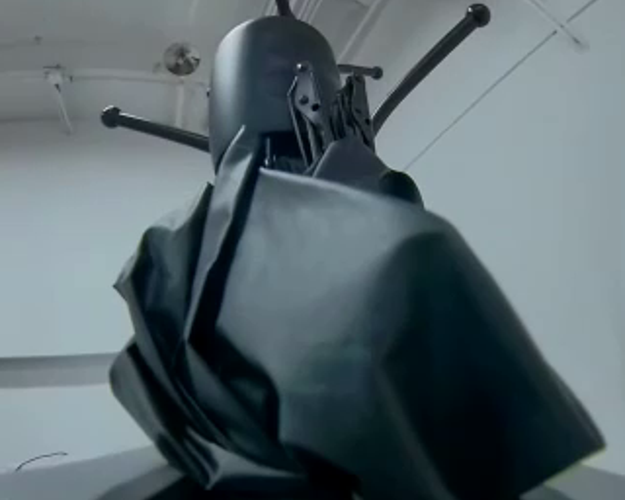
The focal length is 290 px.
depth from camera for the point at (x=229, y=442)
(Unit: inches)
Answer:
Approx. 2.4in.
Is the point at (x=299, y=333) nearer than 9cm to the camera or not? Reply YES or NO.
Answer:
YES.
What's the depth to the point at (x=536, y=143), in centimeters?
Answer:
Approx. 81.0cm.
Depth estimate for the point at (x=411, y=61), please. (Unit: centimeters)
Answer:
Approx. 133.7cm.
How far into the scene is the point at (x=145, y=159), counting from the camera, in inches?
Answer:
Approx. 72.9in.
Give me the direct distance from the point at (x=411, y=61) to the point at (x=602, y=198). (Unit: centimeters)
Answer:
Approx. 111.6cm.
